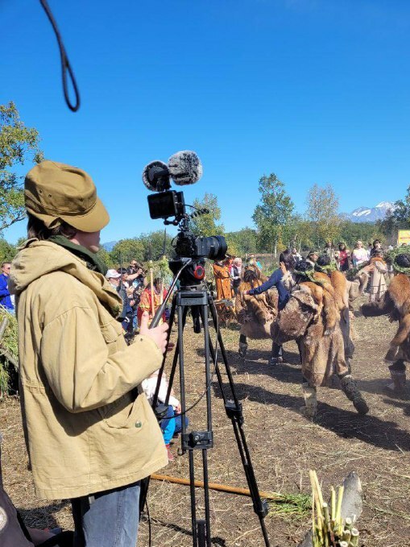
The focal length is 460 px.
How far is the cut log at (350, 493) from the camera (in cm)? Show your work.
Opposite edges: (354, 471), (351, 519)
Physical span ~ 28.9 cm
Apparent span = sqrt((354 - 351)**2 + (519 - 471)**2) = 48 px
Depth = focal length * physical span / apparent span = 460 * 28.9 / 48 = 277.0 cm
